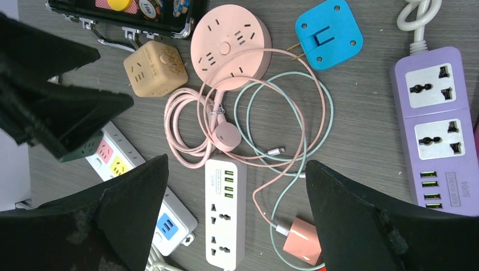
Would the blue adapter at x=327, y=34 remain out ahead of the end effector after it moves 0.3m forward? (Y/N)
N.

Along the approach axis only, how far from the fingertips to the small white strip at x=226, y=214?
Approx. 0.046m.

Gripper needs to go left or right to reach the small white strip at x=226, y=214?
Left.

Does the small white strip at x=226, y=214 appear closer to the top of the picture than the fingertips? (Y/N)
N.

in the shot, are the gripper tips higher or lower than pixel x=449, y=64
Lower.

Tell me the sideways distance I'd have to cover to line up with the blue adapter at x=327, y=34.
0.093m right.

